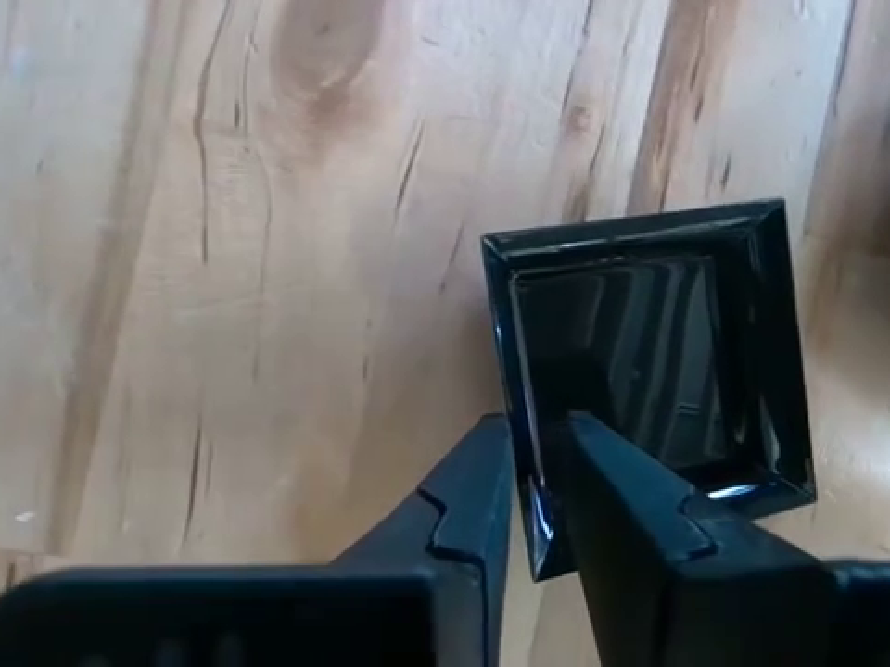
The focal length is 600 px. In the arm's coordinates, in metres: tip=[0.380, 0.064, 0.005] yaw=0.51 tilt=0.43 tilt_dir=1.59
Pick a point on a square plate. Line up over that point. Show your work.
Square plate: at (649, 352)
Spot straight below the gripper: (541, 436)
Gap right in the image: about 0.024 m
Gap up in the image: about 0.015 m
Image right, in the arm's axes = (cos(yaw), sin(yaw)) = (cos(0.51), sin(0.51)) = (0.873, 0.488)
Image up, in the arm's axes = (-sin(yaw), cos(yaw)) = (-0.488, 0.873)
Move = gap right * image right + gap up * image up = 0.024 * (0.873, 0.488) + 0.015 * (-0.488, 0.873) = (0.014, 0.025) m
New position = tip + move = (0.380, 0.064) + (0.014, 0.025) = (0.394, 0.089) m
Length of the move = sqrt(0.014^2 + 0.025^2) = 0.029 m
Lined up before moving (within 0.02 m)? 0.029 >= 0.02, so no
